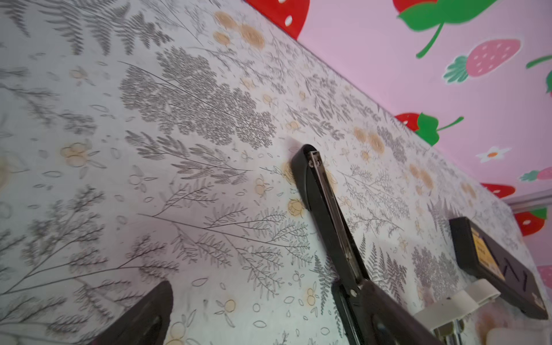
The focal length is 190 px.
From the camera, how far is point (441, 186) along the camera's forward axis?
0.410 metres

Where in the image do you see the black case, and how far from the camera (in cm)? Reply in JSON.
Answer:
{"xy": [489, 259], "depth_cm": 33.2}

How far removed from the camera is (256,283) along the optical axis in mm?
164

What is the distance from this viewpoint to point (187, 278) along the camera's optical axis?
0.143m

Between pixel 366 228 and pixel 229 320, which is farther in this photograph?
pixel 366 228

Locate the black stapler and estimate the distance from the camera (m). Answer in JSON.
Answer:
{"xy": [329, 224], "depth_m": 0.192}

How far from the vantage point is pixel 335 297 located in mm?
192

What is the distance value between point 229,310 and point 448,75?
20.86 inches

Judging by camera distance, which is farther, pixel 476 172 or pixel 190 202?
pixel 476 172

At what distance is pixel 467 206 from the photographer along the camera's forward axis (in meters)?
0.437

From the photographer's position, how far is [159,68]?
0.193m

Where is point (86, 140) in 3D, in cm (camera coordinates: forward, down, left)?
(14.3, -2.9, 13.5)

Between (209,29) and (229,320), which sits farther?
(209,29)

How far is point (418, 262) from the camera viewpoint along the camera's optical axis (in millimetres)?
279

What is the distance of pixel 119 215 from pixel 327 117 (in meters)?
0.282

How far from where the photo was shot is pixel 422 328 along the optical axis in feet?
0.214

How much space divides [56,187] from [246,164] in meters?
0.140

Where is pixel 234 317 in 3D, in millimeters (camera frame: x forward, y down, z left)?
(148, 98, 26)

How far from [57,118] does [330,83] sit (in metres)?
0.352
